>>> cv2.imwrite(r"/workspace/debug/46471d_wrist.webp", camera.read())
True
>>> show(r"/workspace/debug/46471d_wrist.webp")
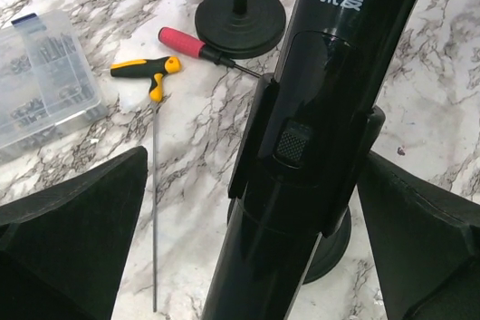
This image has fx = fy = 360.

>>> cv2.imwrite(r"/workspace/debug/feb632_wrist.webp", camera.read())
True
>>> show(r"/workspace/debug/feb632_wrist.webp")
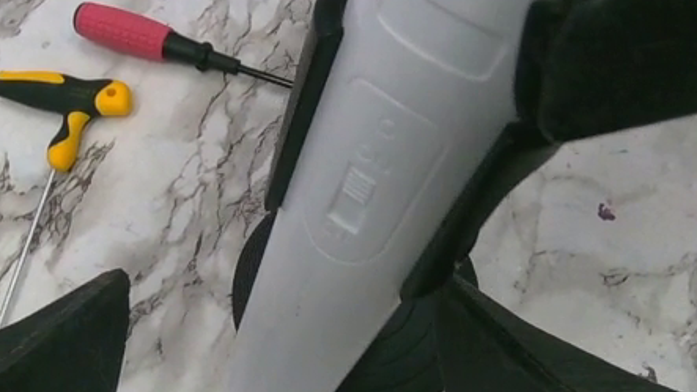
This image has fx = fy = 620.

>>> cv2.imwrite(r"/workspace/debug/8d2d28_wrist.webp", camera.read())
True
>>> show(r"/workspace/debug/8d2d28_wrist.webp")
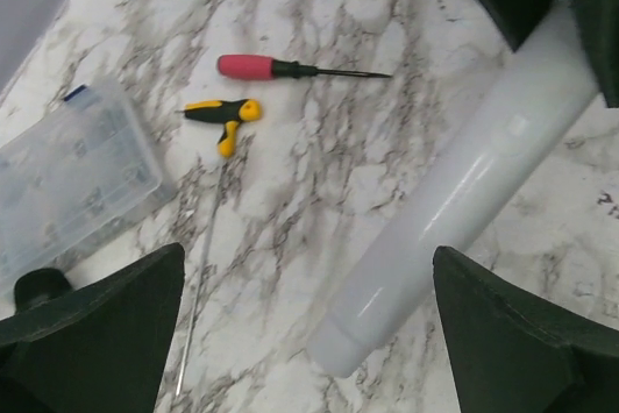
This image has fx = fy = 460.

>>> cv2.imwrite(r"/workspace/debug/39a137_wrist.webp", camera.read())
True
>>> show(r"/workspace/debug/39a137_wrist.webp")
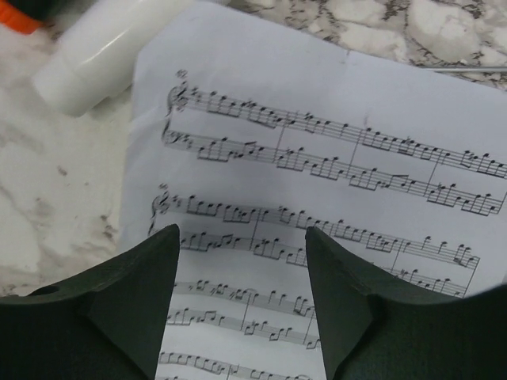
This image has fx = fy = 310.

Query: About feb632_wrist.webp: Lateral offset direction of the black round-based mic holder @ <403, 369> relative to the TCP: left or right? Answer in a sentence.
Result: The answer is right.
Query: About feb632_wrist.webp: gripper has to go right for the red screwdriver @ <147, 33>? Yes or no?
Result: No
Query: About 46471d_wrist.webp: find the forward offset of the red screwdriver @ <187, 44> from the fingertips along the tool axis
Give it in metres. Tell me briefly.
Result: Roughly 0.239 m.
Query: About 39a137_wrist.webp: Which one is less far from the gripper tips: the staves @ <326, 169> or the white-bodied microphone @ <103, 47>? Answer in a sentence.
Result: That would be the staves.
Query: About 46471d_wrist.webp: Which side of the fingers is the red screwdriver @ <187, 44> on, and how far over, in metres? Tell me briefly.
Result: 0.084 m to the left, more or less.
